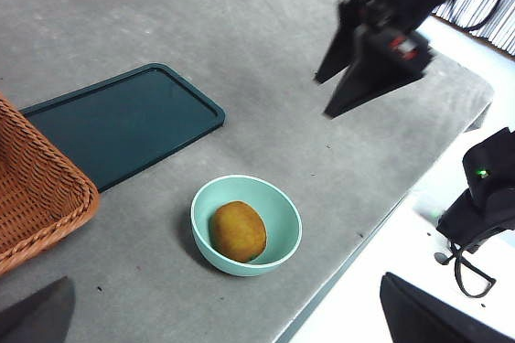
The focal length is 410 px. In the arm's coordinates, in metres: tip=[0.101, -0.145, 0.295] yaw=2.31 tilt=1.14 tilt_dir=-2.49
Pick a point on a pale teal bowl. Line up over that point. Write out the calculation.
Pale teal bowl: pixel (278, 212)
Going straight down, the gripper lands: below the picture
Error right in the picture: about 0.103 m
Error up in the picture: about 0.245 m
Picture right, in the arm's axes = (cos(yaw), sin(yaw)) = (cos(2.31), sin(2.31)) = (-0.674, 0.739)
Picture up, in the arm's axes = (-sin(yaw), cos(yaw)) = (-0.739, -0.674)
Move = error right * picture right + error up * picture up = 0.103 * (-0.674, 0.739) + 0.245 * (-0.739, -0.674) = (-0.250, -0.089) m
Target = tip + move = (0.101, -0.145) + (-0.250, -0.089) = (-0.149, -0.234) m
Length of the move = sqrt((-0.250)^2 + (-0.089)^2) = 0.265 m
Lined up before moving (within 0.02 m)? 0.265 >= 0.02, so no
